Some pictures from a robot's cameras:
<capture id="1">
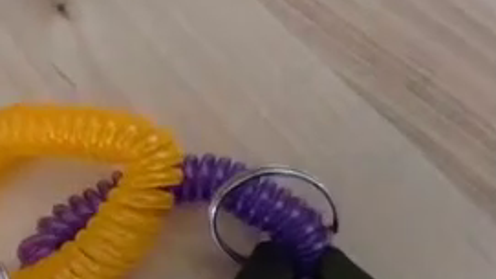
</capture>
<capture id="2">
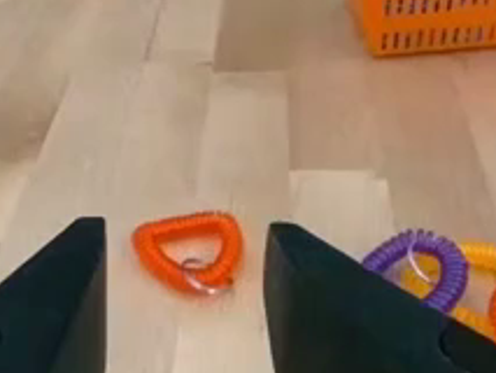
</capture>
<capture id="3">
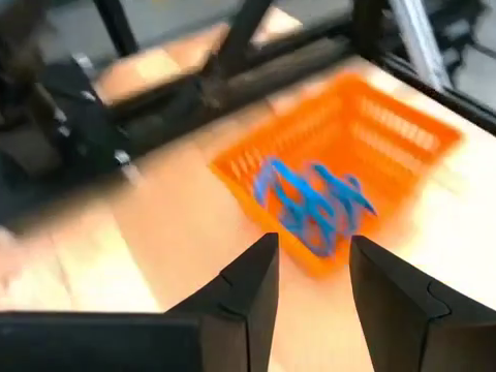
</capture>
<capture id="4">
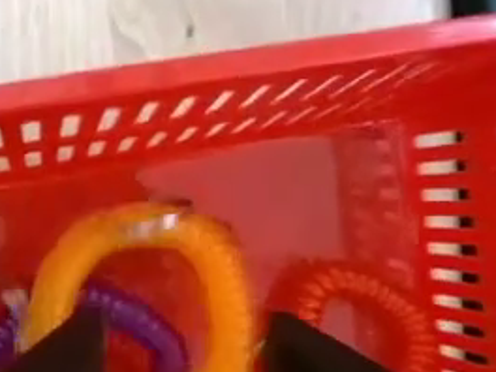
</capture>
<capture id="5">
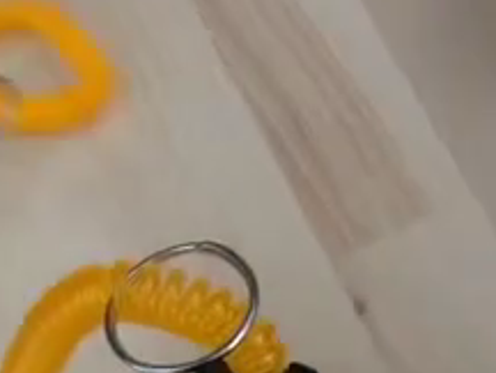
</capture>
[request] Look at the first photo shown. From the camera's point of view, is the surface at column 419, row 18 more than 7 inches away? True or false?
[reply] false
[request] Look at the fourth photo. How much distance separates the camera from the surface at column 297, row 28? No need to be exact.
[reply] around 7 inches
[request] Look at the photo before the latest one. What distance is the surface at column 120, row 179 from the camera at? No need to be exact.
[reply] around 7 inches
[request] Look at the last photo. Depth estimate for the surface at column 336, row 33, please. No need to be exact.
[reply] around 9 inches
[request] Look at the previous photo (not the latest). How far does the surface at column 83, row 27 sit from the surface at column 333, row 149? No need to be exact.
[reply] around 3 inches
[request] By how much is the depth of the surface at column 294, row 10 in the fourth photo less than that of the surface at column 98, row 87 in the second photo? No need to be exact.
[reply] 12 inches
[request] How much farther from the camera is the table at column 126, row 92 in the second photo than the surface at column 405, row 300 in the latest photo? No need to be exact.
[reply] 11 inches
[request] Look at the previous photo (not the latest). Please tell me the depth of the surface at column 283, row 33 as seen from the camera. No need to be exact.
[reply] around 7 inches
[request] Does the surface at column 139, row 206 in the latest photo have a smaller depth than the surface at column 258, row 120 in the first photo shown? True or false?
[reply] false
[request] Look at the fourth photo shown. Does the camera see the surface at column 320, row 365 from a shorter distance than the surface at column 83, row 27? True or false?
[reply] true
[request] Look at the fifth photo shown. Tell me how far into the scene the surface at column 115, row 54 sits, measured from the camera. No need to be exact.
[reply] around 9 inches
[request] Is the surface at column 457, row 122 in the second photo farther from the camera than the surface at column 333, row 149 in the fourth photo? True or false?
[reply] true
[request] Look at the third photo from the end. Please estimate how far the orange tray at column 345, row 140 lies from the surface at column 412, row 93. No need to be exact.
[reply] around 4 inches
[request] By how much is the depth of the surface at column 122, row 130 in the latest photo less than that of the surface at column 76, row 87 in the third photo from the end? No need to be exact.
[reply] 2 inches
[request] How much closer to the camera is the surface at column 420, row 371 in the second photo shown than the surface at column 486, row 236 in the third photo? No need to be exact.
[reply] 5 inches
